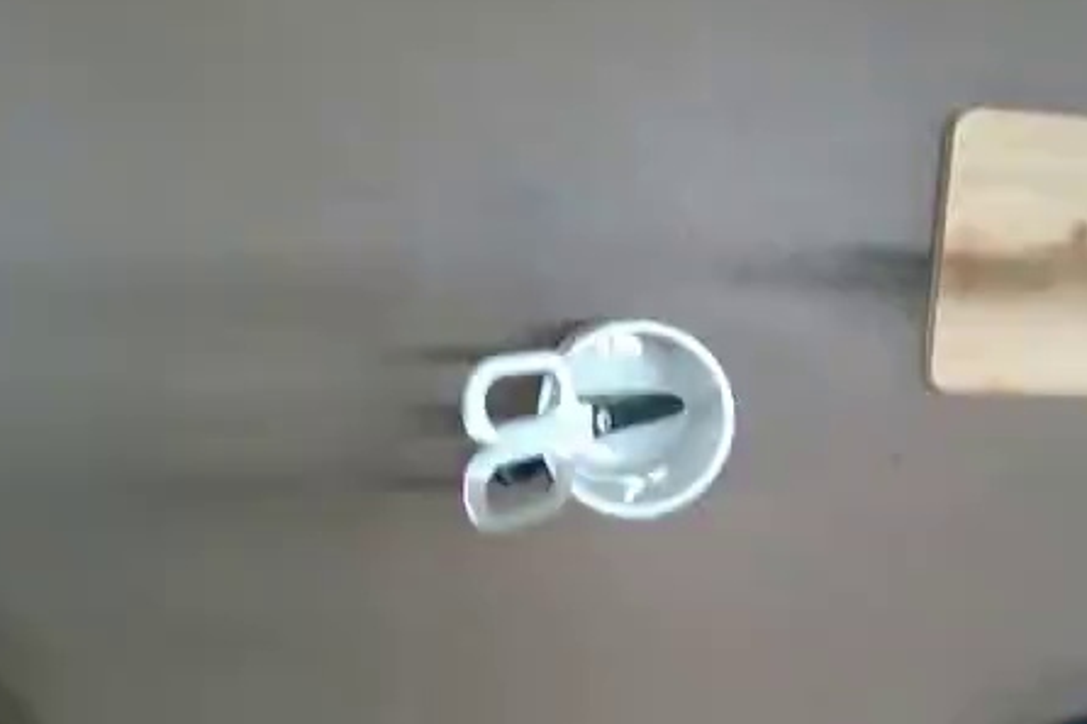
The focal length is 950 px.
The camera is 0.533 m above the table.
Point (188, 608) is 0.000 m above the table.
